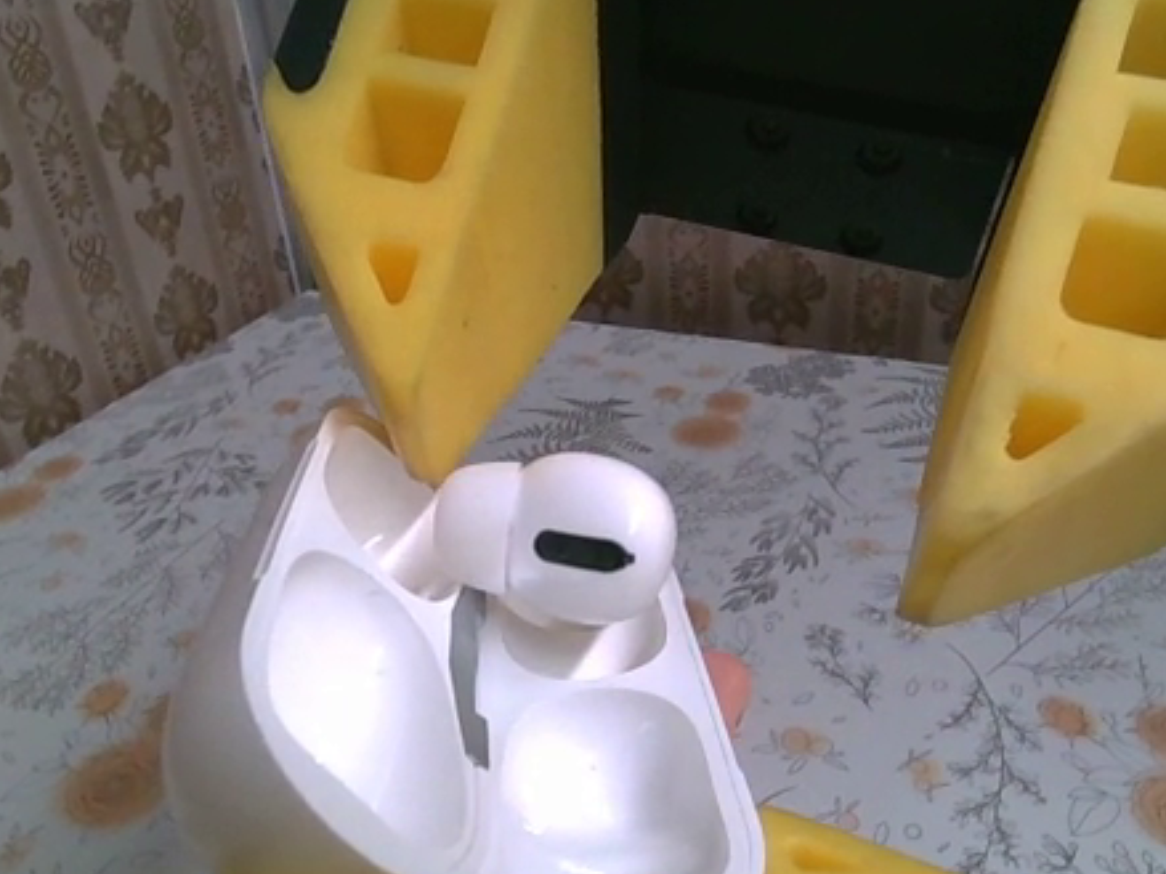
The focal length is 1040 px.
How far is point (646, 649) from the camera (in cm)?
9.0
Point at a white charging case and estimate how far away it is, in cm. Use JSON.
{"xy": [540, 872], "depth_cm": 7.0}
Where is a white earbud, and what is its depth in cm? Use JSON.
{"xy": [569, 548], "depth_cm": 8.8}
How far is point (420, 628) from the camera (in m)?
0.080
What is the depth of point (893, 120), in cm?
13.8
